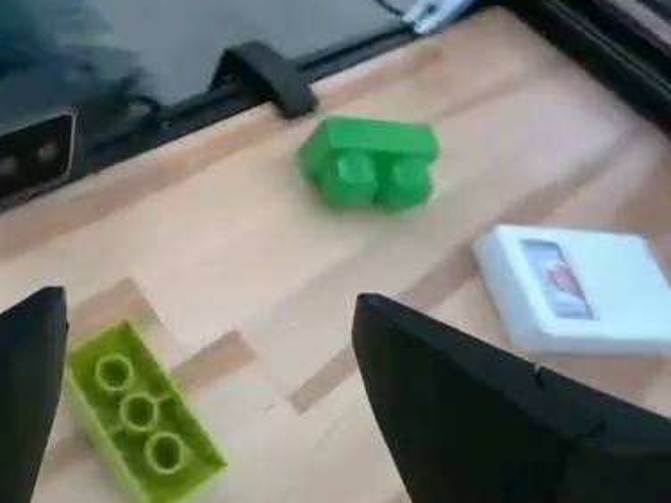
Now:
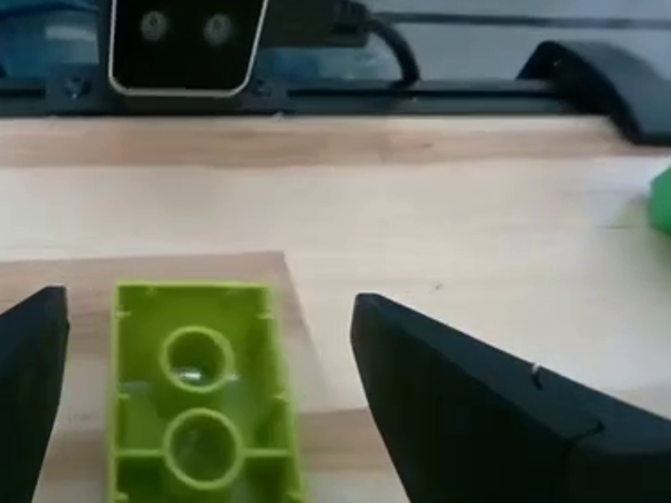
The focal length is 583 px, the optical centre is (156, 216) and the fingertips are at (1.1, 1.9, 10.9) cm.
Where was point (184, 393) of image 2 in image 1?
[117, 392]
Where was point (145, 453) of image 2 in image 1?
[118, 427]
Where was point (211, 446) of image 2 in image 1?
[140, 409]
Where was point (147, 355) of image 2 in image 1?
[98, 382]
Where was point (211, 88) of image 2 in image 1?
[46, 180]
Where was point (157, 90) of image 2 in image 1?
[12, 195]
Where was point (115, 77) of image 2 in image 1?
out of view
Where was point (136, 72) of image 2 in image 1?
out of view
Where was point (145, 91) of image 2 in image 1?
[5, 200]
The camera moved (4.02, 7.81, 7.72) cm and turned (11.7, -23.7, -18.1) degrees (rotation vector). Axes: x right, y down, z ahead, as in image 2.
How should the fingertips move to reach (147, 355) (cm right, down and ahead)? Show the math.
Same point in image 1: (98, 382)
Lens distortion: small
Corrected for the turn = (98, 382) rotated by (-11.7, 23.7, 18.1) degrees = (271, 537)
Shift in y = 537 - 355 = 182 px
Pixels from centre = 537 - 216 = 321 px
Depth = (focal length * move down - pixels from centre * move ahead) / shift = (583 * 7.81 - 321 * 7.72) / 182 = (4553.23 - 2478.12) / 182 = 2075.11 / 182 = 11.4 cm
Right of the camera = (x - centre x) * depth / focal length = (147 - 156) * 11.4 / 583 = -0.2 cm
Down from the camera = (y - centre y) * depth / focal length = (355 - 216) * 11.4 / 583 = 2.7 cm
From the fingertips = (right, down, depth) - fingertips = (-0.2, 2.7, 11.4) - (1.1, 1.9, 10.9) = (-1.3, 0.8, 0.5) cm
Would the fingertips close on that exact spot? maybe
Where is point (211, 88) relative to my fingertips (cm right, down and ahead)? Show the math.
Same point in image 1: (46, 180)
Lens distortion: small
Corrected for the turn = (46, 180) rotated by (-11.7, 23.7, 18.1) degrees = (285, 305)
Shift in y = 305 - 88 = 217 px
Pixels from centre = 305 - 216 = 89 px
Depth = (focal length * move down - pixels from centre * move ahead) / shift = (583 * 7.81 - 89 * 7.72) / 217 = (4553.23 - 687.08) / 217 = 3866.15 / 217 = 17.8 cm
Right of the camera = (x - centre x) * depth / focal length = (211 - 156) * 17.8 / 583 = 1.7 cm
Down from the camera = (y - centre y) * depth / focal length = (88 - 216) * 17.8 / 583 = -3.9 cm
From the fingertips = (right, down, depth) - fingertips = (1.7, -3.9, 17.8) - (1.1, 1.9, 10.9) = (0.6, -5.8, 6.9) cm
Would the fingertips close on that exact spot? no
